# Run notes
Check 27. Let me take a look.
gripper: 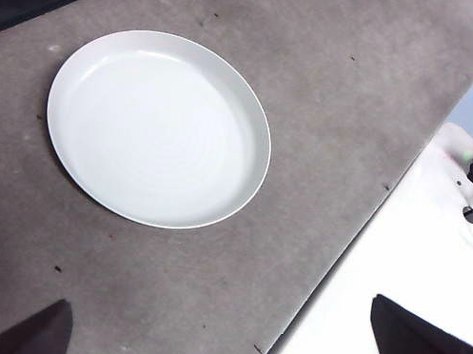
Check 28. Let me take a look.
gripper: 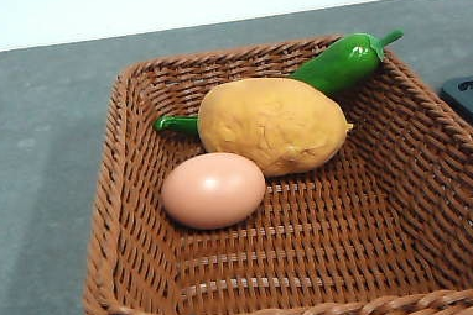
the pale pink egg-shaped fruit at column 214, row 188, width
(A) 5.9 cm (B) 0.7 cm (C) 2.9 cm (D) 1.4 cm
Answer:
A
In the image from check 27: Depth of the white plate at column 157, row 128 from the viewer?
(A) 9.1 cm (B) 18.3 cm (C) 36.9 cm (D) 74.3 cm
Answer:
C
